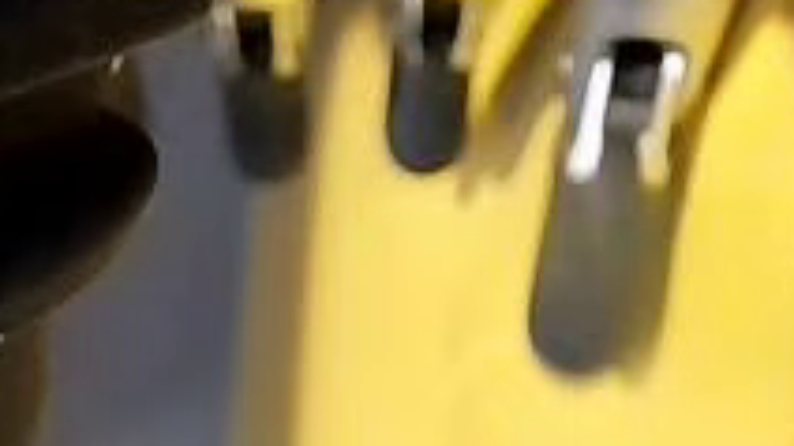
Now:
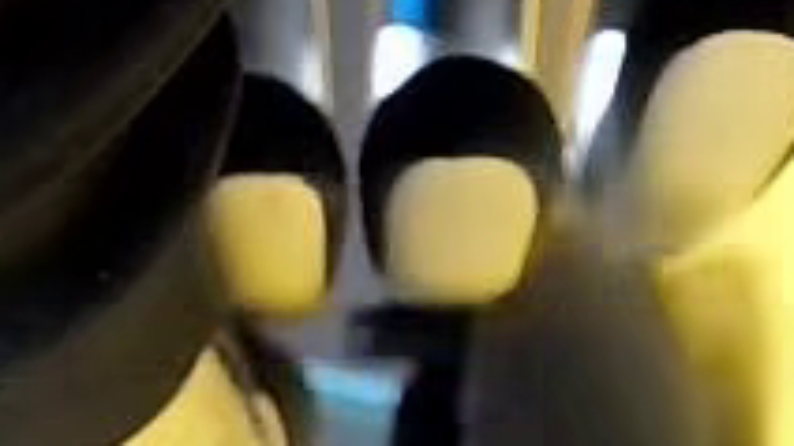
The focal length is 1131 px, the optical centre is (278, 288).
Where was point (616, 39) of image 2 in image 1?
moved
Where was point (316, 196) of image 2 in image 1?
moved
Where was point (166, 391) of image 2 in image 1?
on the gripper
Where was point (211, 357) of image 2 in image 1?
on the gripper
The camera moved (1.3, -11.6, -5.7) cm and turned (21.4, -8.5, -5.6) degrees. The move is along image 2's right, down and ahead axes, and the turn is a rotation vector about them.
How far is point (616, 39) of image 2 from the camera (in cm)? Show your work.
Same point in image 1: it moved, so can't triangulate
Depth by eye ≈ 10.9 cm
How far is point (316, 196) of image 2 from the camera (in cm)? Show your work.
Same point in image 1: it moved, so can't triangulate
Depth by eye ≈ 10.2 cm
